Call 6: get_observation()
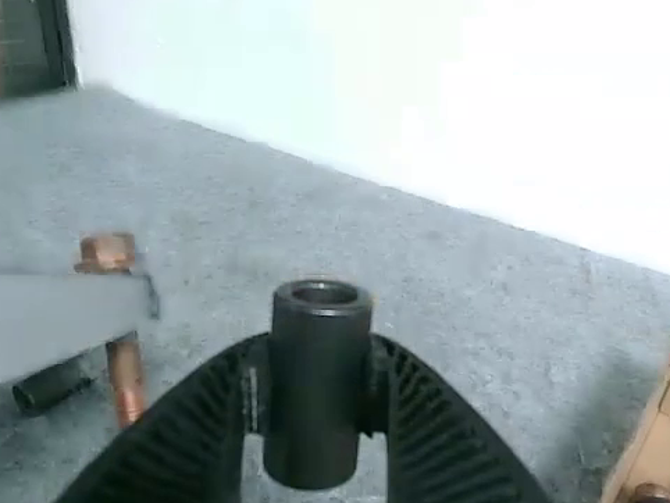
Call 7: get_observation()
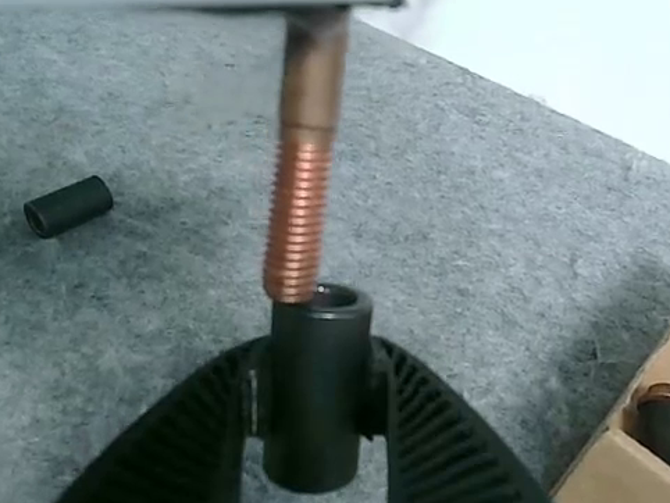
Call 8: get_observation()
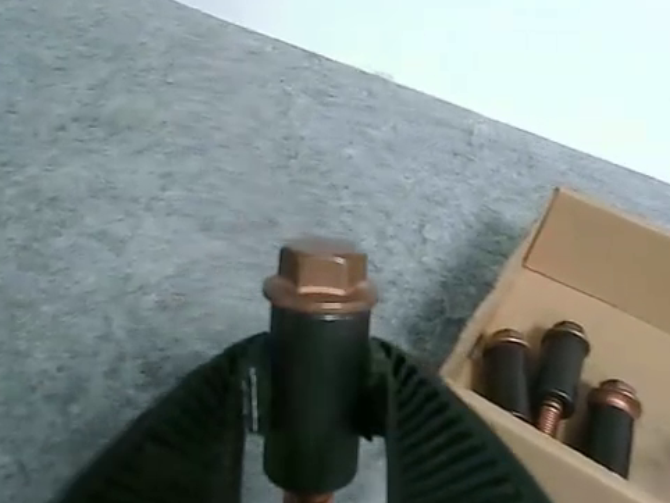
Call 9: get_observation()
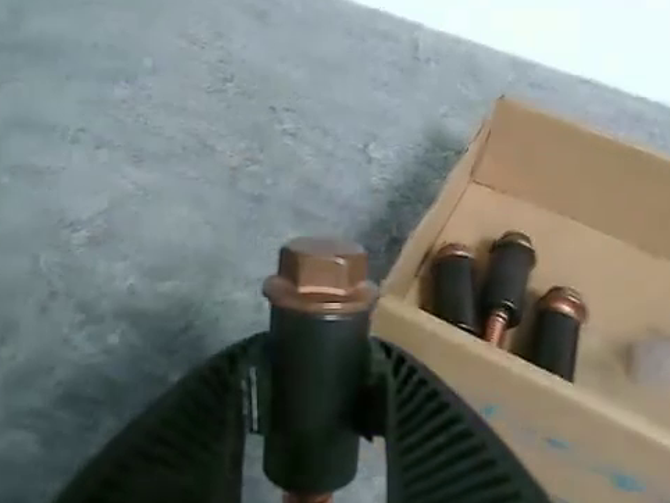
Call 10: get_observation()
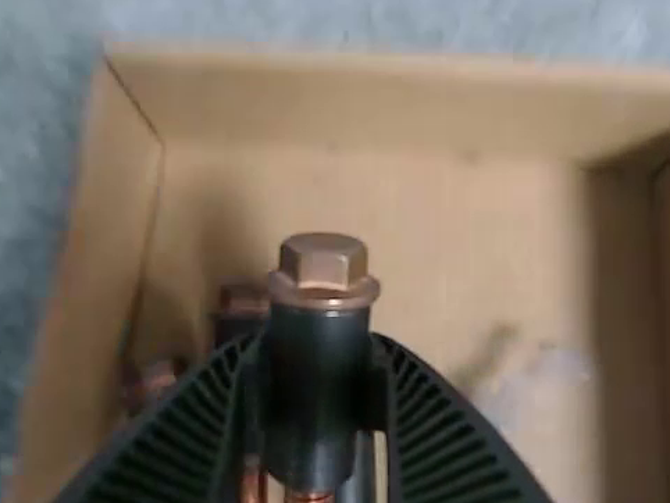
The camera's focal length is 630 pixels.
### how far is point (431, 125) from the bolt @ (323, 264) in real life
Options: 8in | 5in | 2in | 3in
3in

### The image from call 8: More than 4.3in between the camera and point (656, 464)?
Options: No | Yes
Yes

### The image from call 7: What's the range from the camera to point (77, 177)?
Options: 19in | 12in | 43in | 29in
12in

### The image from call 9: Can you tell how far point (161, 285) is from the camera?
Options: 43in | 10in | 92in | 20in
10in

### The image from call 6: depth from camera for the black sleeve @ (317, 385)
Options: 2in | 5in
5in

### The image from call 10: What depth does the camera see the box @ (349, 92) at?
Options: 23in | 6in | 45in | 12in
6in

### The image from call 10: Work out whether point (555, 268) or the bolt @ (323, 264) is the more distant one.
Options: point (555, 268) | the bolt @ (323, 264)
point (555, 268)

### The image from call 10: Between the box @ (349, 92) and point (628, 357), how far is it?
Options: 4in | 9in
4in

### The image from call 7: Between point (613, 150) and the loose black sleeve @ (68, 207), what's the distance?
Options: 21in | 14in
14in

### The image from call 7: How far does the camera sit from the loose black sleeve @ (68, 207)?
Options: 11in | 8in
11in

